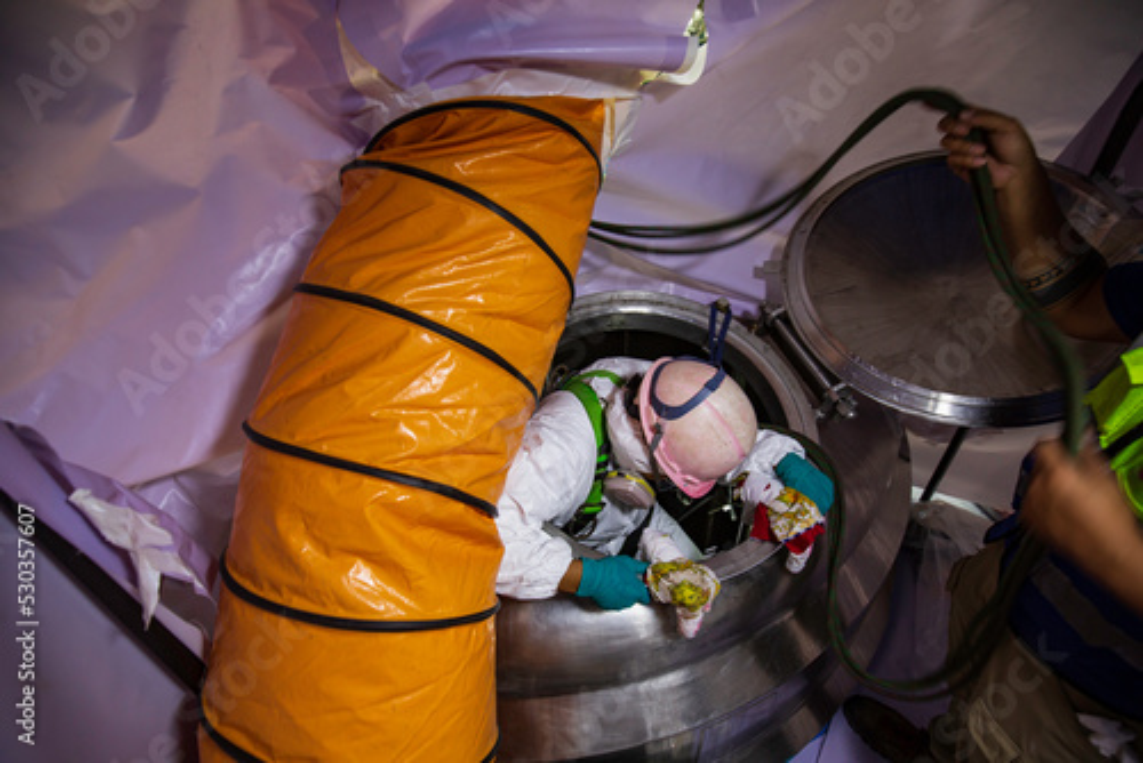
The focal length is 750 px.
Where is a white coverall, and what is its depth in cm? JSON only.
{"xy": [572, 478], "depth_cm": 153.2}
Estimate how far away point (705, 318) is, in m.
1.910
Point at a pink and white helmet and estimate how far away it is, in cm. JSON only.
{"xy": [696, 421], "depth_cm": 145.7}
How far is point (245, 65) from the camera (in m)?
1.452
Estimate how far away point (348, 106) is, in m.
1.595
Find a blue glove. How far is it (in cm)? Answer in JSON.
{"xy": [613, 583], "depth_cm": 138.5}
